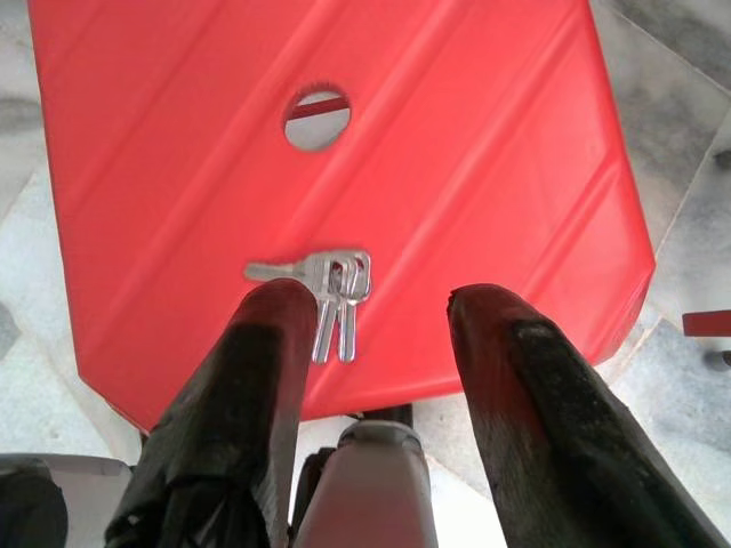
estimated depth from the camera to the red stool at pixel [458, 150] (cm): 20
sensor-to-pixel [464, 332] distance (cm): 10
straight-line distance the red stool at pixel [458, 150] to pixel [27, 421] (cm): 76
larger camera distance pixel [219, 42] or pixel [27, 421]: pixel [27, 421]
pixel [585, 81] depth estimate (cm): 20
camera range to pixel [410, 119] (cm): 21
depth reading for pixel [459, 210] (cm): 20
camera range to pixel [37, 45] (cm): 23
